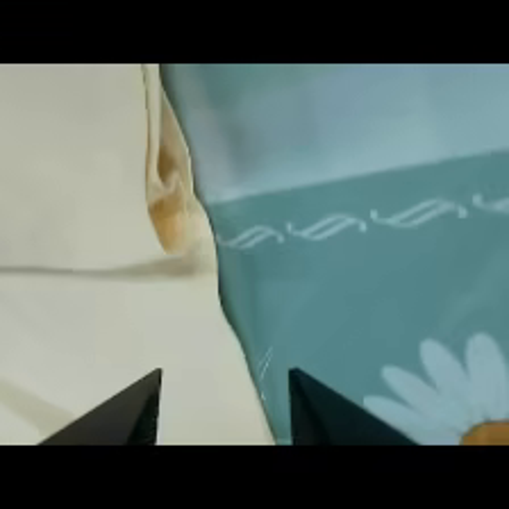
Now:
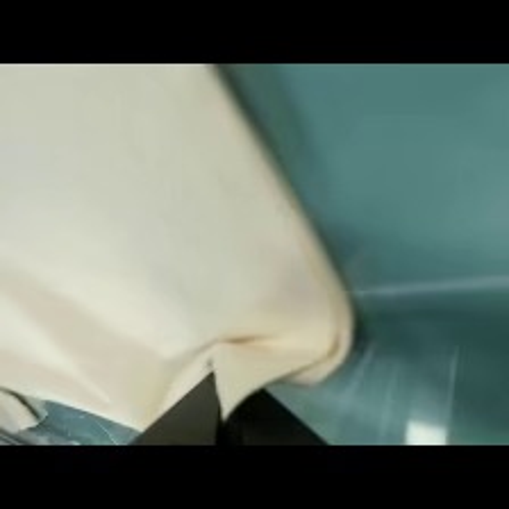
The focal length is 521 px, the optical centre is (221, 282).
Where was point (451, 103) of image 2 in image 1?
[334, 371]
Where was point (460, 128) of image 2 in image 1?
[336, 379]
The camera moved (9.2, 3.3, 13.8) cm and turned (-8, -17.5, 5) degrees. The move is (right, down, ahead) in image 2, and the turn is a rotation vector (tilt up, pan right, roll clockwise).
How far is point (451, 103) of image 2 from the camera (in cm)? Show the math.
In image 1: (334, 371)
Lens distortion: small
Without the rotation = (334, 371) rotated by (8, 17.5, -5) degrees = (521, 285)
Disparity in y = 285 - 103 = 182 px
Pixels from centre = 285 - 282 = 3 px
Depth = (focal length * move down - pixels from centre * move ahead) / disparity = (521 * 3.3 - 3 * 13.8) / 182 = (1719.3 - 41.4) / 182 = 1677.9 / 182 = 9.2 cm
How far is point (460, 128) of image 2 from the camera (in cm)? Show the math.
In image 1: (336, 379)
Lens distortion: small
Without the rotation = (336, 379) rotated by (8, 17.5, -5) degrees = (524, 293)
Disparity in y = 293 - 128 = 165 px
Pixels from centre = 293 - 282 = 11 px
Depth = (focal length * move down - pixels from centre * move ahead) / disparity = (521 * 3.3 - 11 * 13.8) / 165 = (1719.3 - 151.8) / 165 = 1567.5 / 165 = 9.5 cm
